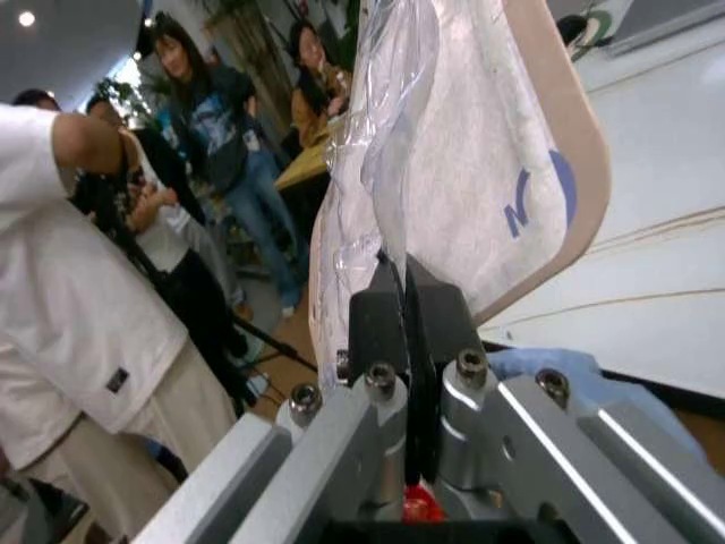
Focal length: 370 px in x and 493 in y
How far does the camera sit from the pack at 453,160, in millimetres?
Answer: 141 mm
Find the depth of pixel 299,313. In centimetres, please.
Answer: 255.2 cm
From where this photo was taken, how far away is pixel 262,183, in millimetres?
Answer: 2262 mm
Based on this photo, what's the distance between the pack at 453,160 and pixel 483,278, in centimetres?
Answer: 3.6 cm
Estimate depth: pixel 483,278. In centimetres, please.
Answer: 13.7 cm
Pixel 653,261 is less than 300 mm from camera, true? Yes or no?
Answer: no
